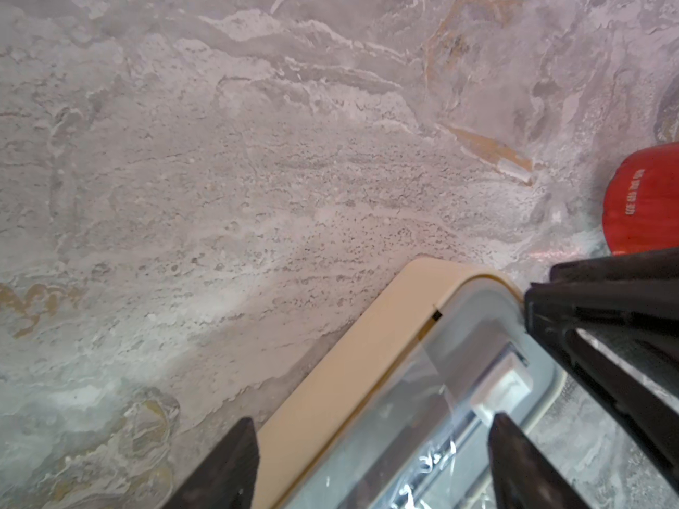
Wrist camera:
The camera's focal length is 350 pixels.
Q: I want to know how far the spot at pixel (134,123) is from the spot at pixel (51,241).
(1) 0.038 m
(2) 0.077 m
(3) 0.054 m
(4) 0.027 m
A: 3
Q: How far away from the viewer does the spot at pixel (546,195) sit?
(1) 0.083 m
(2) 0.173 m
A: 2
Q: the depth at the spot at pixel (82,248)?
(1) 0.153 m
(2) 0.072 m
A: 1
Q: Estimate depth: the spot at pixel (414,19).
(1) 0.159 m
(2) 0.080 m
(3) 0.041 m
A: 1
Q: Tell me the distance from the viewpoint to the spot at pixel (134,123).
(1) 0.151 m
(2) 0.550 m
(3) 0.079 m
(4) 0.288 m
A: 1
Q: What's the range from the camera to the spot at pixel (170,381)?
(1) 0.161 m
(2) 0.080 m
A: 1
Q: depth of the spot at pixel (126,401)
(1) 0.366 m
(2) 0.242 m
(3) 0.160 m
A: 3
